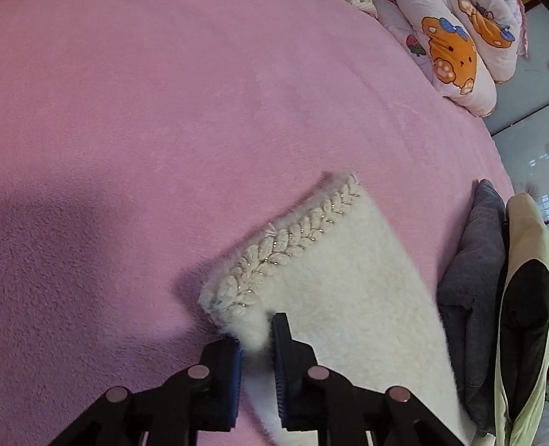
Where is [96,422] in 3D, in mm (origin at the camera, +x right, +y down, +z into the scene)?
(-47, 52, 44)

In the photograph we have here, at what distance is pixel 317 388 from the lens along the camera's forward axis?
0.07 meters

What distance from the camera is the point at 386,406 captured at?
6.1 centimetres

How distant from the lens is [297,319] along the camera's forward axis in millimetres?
126

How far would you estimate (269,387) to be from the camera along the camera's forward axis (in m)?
0.11

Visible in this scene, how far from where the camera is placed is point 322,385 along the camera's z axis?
69 millimetres

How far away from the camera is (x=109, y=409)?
4.9cm

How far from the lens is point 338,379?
72 mm

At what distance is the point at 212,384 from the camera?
2.78 inches
